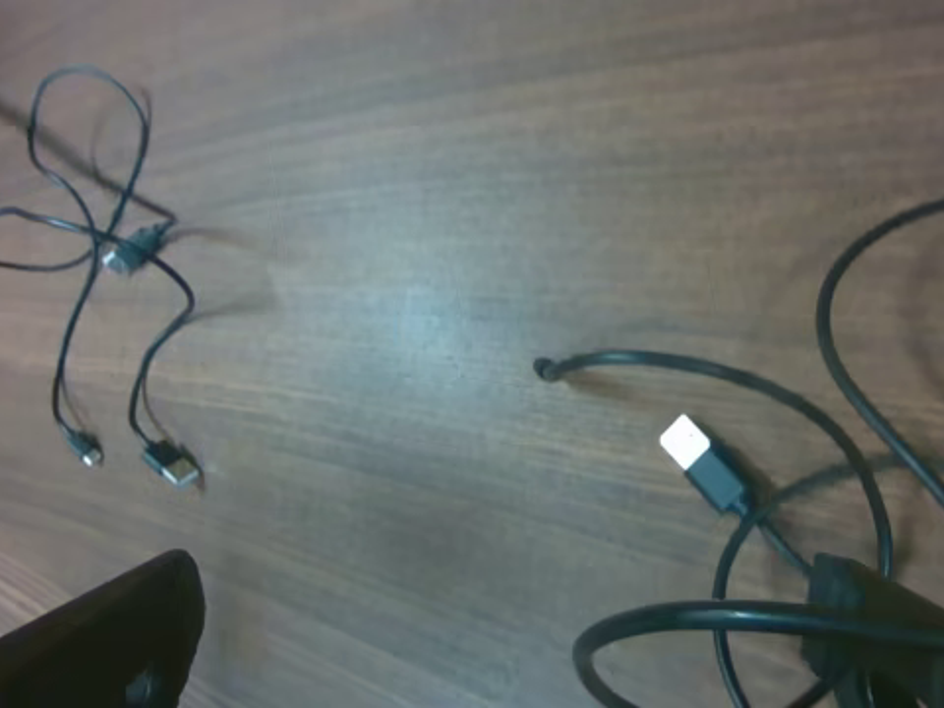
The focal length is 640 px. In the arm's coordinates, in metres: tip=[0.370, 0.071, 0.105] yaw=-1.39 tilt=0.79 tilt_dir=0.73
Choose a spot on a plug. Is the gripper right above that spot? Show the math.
Plug: at (168, 455)
Going straight down, the gripper lands at: (692, 540)
Error right in the picture ≈ -0.269 m
Error up in the picture ≈ 0.033 m
Picture right, in the arm's axes = (cos(yaw), sin(yaw)) = (cos(-1.39), sin(-1.39)) = (0.180, -0.984)
Picture up, in the arm's axes = (-sin(yaw), cos(yaw)) = (0.984, 0.180)
Move = error right × picture right + error up × picture up = -0.269 × (0.180, -0.984) + 0.033 × (0.984, 0.180) = (-0.016, 0.271) m
Goal = tip + move = (0.370, 0.071) + (-0.016, 0.271) = (0.354, 0.342) m
Length of the move = √((-0.016)² + 0.271²) = 0.271 m
Lined up (within 0.02 m)? 0.271 ≥ 0.02, so no
